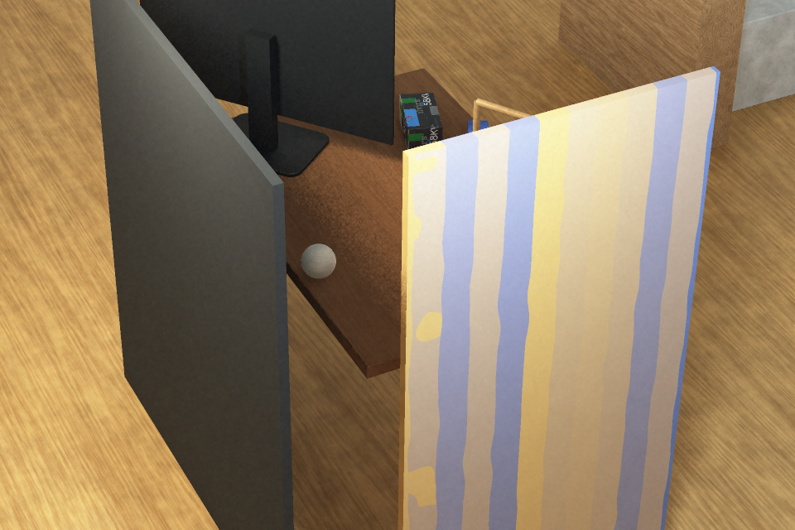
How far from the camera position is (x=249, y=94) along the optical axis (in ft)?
13.692

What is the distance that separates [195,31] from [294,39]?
23.2 centimetres

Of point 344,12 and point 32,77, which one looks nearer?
point 344,12

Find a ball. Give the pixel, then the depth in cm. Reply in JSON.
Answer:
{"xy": [318, 261], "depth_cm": 386.2}

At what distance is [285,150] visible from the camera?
4.242m

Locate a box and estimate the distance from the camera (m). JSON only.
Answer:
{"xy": [420, 119], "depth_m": 4.244}

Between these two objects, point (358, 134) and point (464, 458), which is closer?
point (464, 458)

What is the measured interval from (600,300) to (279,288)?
0.584 meters

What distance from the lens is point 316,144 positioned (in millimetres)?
4261

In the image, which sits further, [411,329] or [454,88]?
[454,88]

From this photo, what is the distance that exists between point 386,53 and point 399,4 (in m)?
2.045

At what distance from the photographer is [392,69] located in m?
4.013

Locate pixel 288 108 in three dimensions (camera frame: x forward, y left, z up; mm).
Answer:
(4183, 223, 322)

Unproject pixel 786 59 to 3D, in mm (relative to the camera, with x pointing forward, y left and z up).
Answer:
(5536, -1056, 559)

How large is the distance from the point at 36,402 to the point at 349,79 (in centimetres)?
109.9

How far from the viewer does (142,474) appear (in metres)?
4.376

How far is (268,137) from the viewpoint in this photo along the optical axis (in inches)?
165.92

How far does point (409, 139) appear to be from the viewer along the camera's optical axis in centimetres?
422.9

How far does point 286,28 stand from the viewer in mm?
4070
